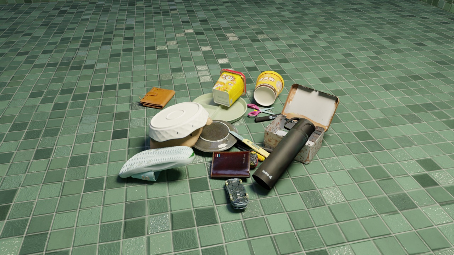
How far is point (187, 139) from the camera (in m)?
1.038
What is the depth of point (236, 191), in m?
0.921
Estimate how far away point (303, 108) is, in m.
1.067
